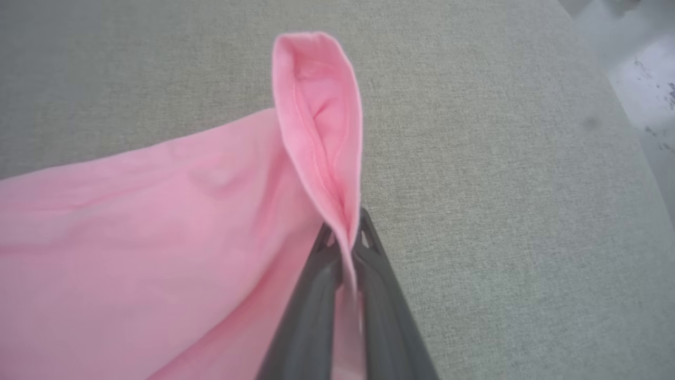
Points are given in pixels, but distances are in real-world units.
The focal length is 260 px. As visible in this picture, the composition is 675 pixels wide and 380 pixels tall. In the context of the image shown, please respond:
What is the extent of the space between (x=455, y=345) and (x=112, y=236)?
0.195 meters

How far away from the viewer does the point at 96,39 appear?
0.183 meters

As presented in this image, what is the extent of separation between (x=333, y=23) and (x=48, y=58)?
0.209 meters

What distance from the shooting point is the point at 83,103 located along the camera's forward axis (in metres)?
0.163

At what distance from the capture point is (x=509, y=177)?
0.177 meters

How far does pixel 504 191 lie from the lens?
173 millimetres

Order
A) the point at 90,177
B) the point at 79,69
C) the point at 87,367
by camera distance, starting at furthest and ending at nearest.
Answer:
the point at 79,69
the point at 90,177
the point at 87,367

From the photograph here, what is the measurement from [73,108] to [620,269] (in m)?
0.376

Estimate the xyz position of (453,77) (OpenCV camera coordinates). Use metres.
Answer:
(0.089, -0.085, 0.200)

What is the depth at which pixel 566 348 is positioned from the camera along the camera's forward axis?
5.81 inches

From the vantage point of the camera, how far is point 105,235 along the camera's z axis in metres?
0.137

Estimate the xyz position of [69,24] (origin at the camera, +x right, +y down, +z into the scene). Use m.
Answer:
(-0.206, -0.126, 0.187)

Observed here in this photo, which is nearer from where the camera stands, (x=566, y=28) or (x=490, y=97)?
(x=490, y=97)

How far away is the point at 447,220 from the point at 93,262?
0.658 ft

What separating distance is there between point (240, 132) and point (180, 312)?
10.6cm

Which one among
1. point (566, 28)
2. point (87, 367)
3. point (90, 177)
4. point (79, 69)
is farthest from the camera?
point (566, 28)

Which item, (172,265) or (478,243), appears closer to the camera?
(172,265)

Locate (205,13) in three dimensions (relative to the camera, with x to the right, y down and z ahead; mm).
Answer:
(-103, -136, 199)

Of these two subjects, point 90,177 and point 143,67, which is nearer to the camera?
point 90,177

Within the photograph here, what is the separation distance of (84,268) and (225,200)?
80 mm

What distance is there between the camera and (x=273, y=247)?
5.74 inches

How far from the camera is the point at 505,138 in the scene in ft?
0.614

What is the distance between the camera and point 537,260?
0.162 meters
